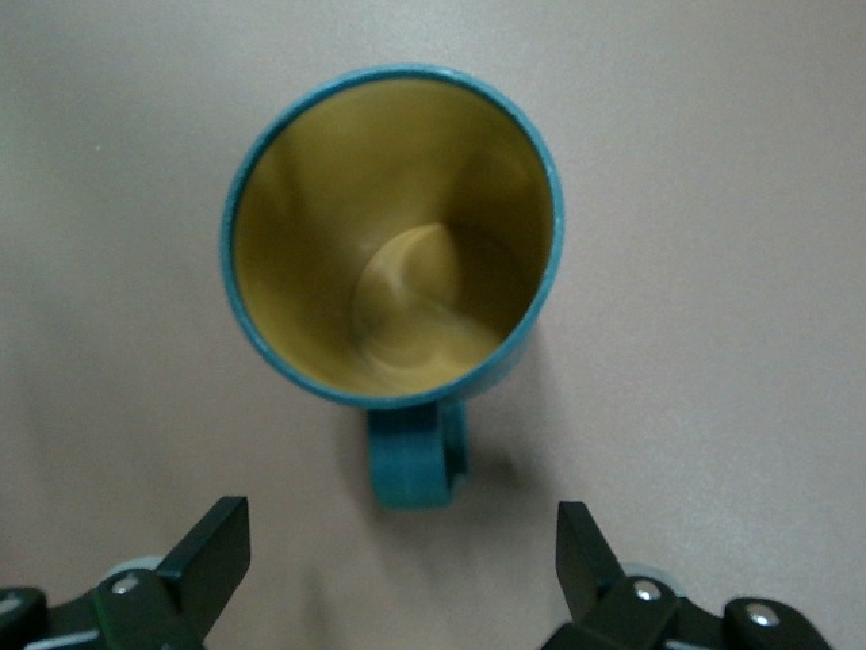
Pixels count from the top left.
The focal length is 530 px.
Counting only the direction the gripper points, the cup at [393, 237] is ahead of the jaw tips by 59 mm.
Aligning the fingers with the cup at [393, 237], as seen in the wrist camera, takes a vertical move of 95 mm up.
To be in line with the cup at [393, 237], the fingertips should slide 8 mm left.
